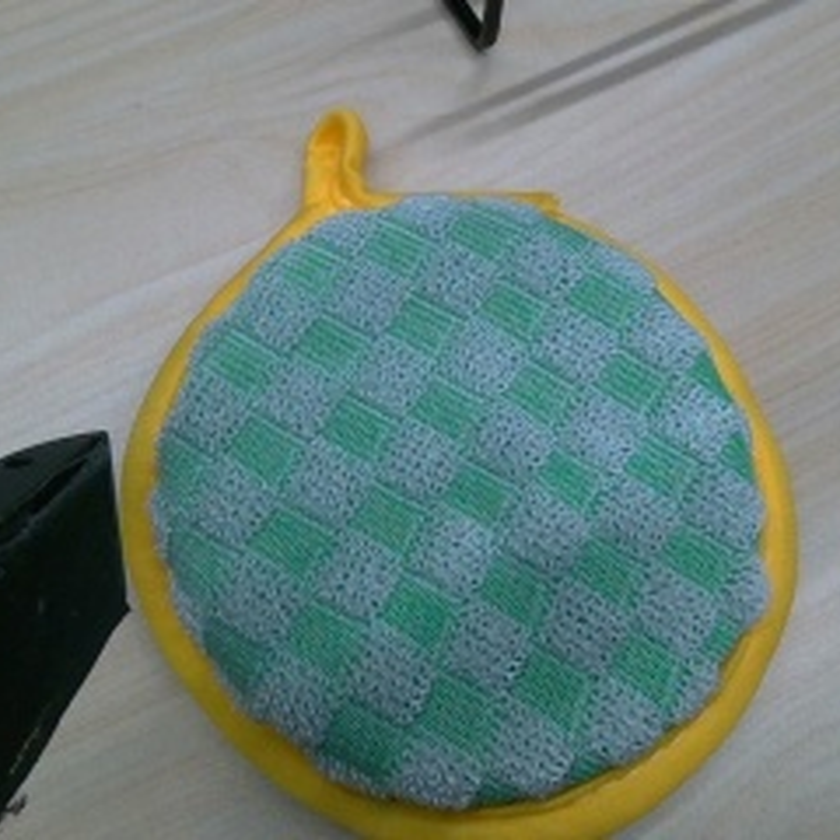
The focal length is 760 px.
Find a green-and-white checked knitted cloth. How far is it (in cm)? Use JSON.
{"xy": [460, 498], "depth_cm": 13.1}
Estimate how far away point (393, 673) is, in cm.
12.4
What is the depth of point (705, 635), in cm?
12.6
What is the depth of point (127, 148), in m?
0.18
